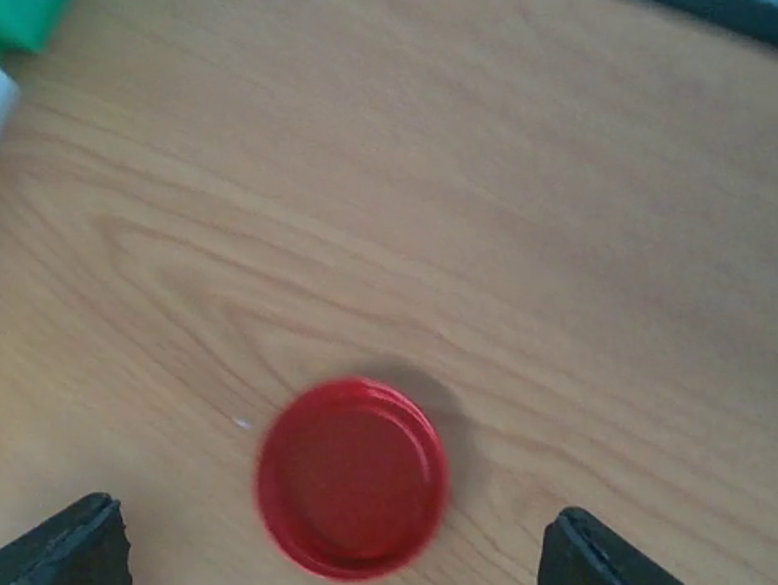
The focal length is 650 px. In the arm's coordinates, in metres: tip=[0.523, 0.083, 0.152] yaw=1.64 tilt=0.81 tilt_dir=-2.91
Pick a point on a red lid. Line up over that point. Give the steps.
Red lid: pixel (351, 466)
Spot straight below the gripper: (403, 543)
Offset right in the picture ≈ -0.017 m
Offset up in the picture ≈ 0.025 m
Picture right, in the arm's axes = (cos(yaw), sin(yaw)) = (cos(1.64), sin(1.64)) = (-0.069, 0.998)
Picture up, in the arm's axes = (-sin(yaw), cos(yaw)) = (-0.998, -0.069)
Move = offset right * picture right + offset up * picture up = -0.017 * (-0.069, 0.998) + 0.025 * (-0.998, -0.069) = (-0.024, -0.019) m
New position = tip + move = (0.523, 0.083) + (-0.024, -0.019) = (0.499, 0.064) m
Distance to move = sqrt((-0.024)^2 + (-0.019)^2) = 0.031 m
Lined up to begin with (within 0.02 m)? 0.031 >= 0.02, so no
